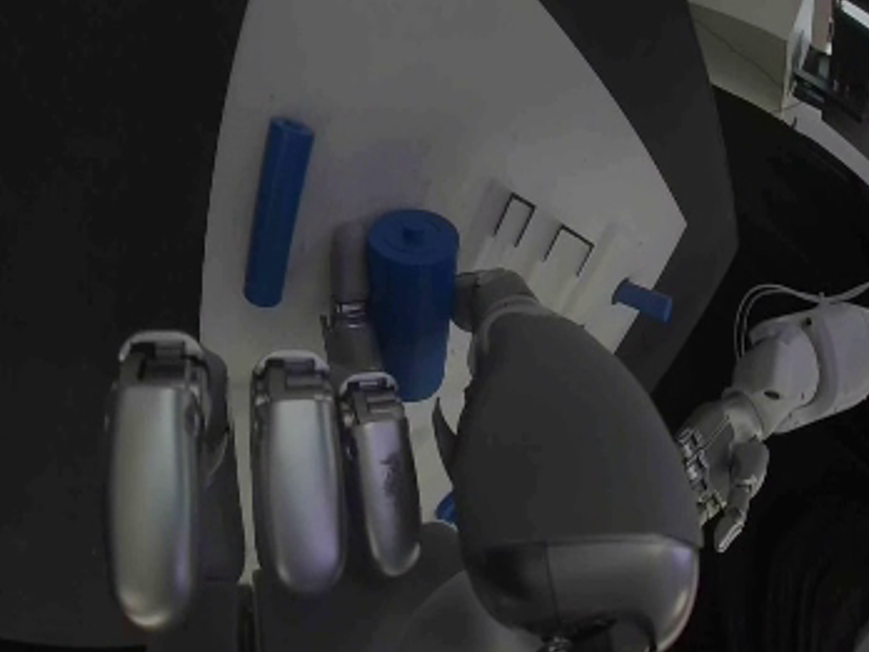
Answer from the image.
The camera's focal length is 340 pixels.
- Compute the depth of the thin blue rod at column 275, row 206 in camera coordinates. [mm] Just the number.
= 96
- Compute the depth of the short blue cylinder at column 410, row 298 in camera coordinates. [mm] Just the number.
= 114
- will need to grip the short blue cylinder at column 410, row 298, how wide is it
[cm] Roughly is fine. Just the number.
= 3
